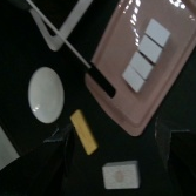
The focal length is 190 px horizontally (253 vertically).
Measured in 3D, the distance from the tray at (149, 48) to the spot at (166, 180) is 21.4 centimeters.
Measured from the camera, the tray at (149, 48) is 36.4 centimeters away.
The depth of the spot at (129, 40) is 39.9 centimeters.
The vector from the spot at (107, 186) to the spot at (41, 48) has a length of 31.5 centimeters.
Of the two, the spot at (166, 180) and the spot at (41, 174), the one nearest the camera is the spot at (41, 174).
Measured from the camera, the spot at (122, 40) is 40.6 centimeters away.
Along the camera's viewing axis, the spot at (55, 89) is 48.7 centimeters out.
